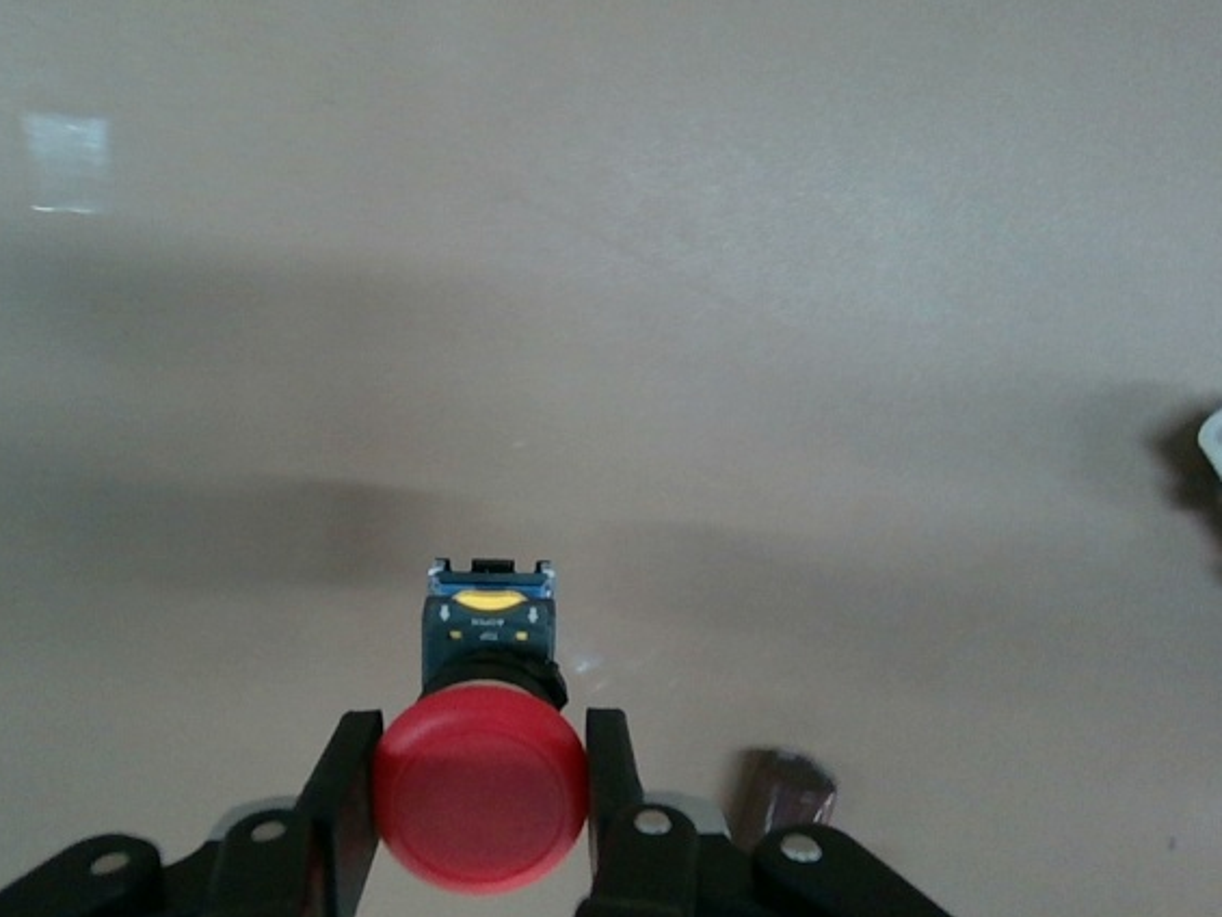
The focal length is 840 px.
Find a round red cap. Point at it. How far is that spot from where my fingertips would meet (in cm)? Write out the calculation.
Where the fingertips would meet: at (484, 758), depth ≈ 16.4 cm
Round red cap: at (479, 779), depth ≈ 13.9 cm
Ahead = object depth − fingertip depth = 13.9 − 16.4 = -2.5 cm
Right of the fingertips ≈ 0.1 cm
Down from the fingertips ≈ -0.6 cm
Distance = √(ahead² + right² + down²) = √((-2.5)² + 0.1² + (-0.6)²) = 2.6 cm
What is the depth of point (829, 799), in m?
0.310
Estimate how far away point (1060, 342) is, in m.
0.297
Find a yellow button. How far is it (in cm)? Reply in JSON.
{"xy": [479, 600], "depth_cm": 17.4}
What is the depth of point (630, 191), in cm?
27.6
